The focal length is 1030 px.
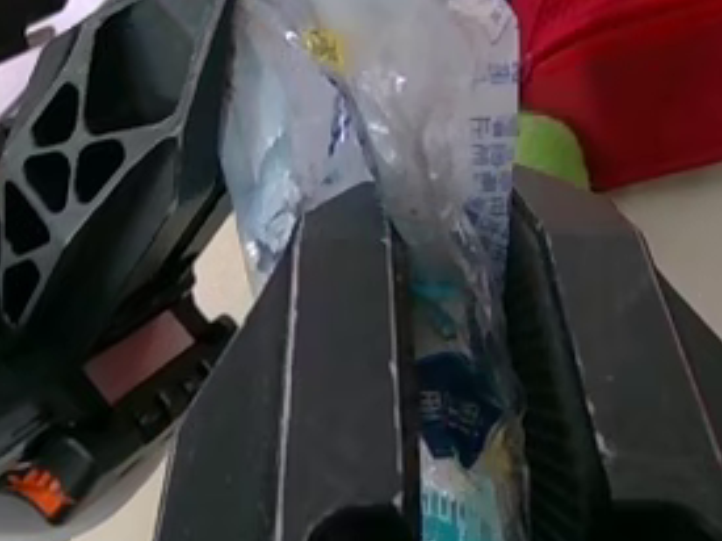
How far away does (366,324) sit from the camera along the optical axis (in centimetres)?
7.0

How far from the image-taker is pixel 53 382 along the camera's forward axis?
15.6 centimetres

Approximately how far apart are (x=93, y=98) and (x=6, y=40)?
89mm

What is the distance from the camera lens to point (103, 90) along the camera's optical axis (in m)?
0.131

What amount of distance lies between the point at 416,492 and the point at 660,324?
0.021m

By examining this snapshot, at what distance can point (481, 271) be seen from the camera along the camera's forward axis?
3.23 inches

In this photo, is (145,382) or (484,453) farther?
(145,382)

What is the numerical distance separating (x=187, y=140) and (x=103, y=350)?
2.19 inches

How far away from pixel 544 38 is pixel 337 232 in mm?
228

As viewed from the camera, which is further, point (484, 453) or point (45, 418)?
point (45, 418)

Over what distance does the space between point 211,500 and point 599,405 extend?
0.024 meters

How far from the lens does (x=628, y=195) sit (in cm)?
27.0

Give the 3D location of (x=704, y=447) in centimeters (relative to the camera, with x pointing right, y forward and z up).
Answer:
(2.1, 6.4, -1.1)

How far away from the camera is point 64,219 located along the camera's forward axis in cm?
13.8

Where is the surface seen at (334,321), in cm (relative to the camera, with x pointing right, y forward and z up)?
(-0.2, 7.0, -0.3)

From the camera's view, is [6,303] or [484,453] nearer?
[484,453]

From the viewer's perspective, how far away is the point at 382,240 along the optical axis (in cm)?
7.9

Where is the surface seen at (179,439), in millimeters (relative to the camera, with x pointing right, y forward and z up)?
(-12, 67, -11)

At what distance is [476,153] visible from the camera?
3.21 inches

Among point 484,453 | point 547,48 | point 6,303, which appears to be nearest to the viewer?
point 484,453

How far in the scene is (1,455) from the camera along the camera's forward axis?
155 mm

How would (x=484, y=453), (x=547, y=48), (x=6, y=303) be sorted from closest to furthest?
(x=484, y=453) < (x=6, y=303) < (x=547, y=48)
